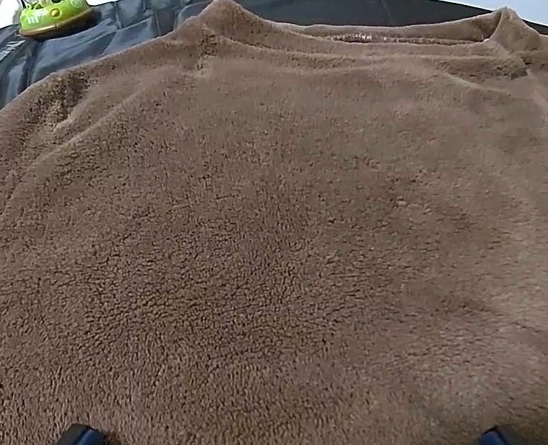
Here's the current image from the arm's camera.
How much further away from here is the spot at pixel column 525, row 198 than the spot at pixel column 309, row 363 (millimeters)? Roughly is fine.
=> 47 mm
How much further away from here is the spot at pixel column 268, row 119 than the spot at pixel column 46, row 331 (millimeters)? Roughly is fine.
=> 75 mm
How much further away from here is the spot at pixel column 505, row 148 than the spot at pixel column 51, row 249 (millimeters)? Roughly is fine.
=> 40 mm
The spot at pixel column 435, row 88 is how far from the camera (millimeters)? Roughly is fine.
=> 219 mm
